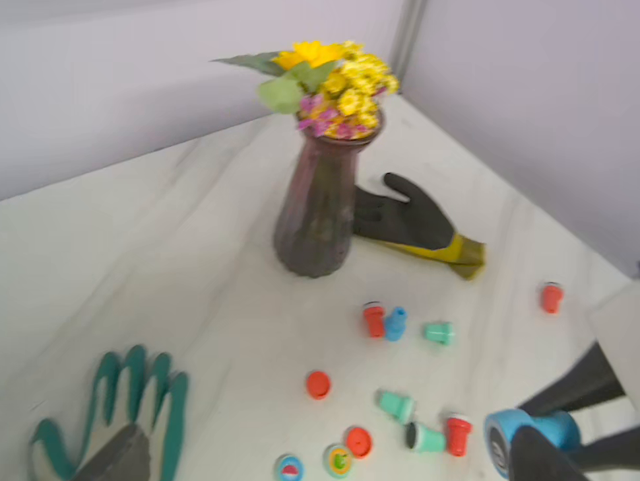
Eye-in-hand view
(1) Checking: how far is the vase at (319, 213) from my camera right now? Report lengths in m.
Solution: about 0.511 metres
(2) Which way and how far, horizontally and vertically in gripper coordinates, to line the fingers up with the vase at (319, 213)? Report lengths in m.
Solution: left 0.017 metres and down 0.156 metres
